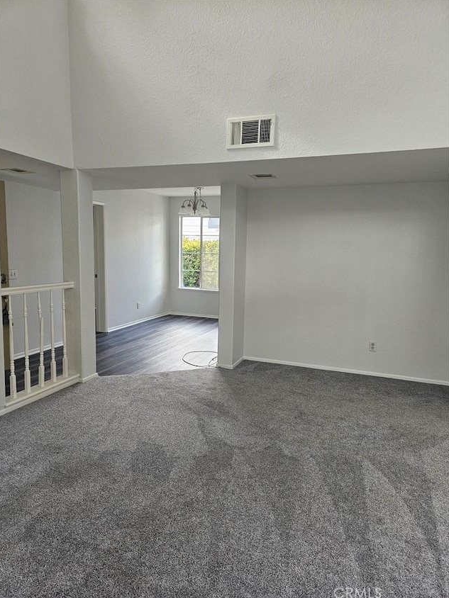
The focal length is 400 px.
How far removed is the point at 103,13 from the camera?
3345mm

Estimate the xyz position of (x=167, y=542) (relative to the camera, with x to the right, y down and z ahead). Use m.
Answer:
(-0.27, 1.14, 1.86)

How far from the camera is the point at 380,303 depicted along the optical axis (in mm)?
4333

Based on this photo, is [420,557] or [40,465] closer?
[420,557]

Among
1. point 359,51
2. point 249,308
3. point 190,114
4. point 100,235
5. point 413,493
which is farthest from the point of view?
point 100,235

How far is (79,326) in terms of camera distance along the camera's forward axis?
399cm

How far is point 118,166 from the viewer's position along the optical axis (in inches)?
143

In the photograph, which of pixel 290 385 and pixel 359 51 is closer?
pixel 359 51

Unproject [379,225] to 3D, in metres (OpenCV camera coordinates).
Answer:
(1.65, -0.78, 4.24)

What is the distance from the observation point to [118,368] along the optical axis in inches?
187

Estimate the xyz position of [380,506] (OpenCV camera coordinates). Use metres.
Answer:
(0.85, 1.13, 2.16)

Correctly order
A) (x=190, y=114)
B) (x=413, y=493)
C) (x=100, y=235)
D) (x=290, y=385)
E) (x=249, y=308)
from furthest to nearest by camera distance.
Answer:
(x=100, y=235), (x=249, y=308), (x=290, y=385), (x=190, y=114), (x=413, y=493)

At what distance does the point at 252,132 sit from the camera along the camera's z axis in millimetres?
3131

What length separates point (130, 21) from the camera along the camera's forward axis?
10.8 ft

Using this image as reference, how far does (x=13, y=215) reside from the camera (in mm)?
4904

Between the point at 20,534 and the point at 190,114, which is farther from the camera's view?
the point at 190,114

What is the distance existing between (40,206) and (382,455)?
4.90m

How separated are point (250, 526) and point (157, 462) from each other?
809 millimetres

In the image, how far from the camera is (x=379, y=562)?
5.80 feet

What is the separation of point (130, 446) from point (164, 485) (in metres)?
0.55

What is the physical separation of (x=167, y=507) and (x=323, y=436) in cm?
134

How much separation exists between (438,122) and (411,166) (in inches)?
25.1

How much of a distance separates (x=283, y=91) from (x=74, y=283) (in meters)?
2.58
